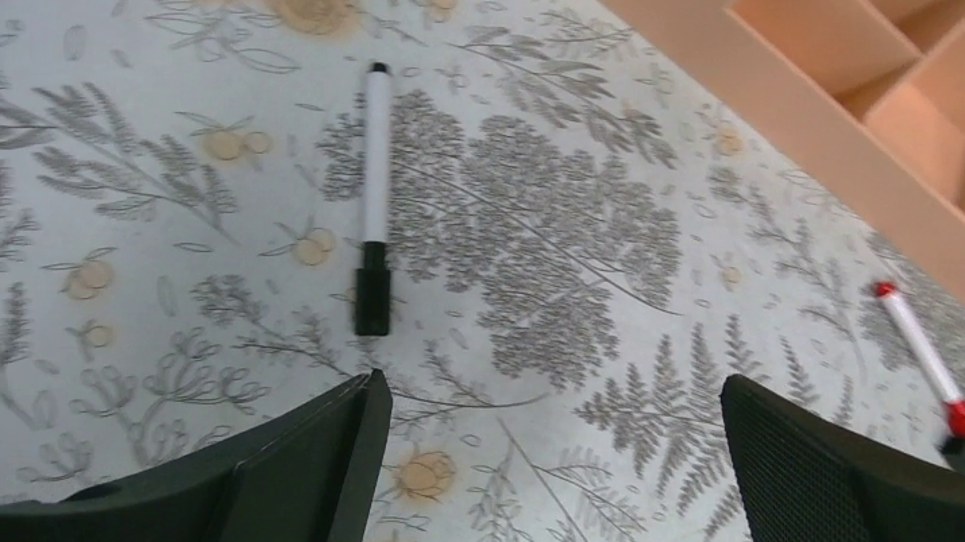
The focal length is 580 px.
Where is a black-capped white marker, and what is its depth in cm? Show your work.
Location: (374, 275)
Opposite edges: (373, 64), (373, 335)
Apparent size = 335 - 64 = 271 px
Real size ~ 10.3 cm
Distance from the camera = focal length * real size / apparent size = 580 * 10.3 / 271 = 22.0 cm
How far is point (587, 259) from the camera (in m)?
0.248
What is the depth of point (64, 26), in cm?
19.5
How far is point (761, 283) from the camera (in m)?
0.276
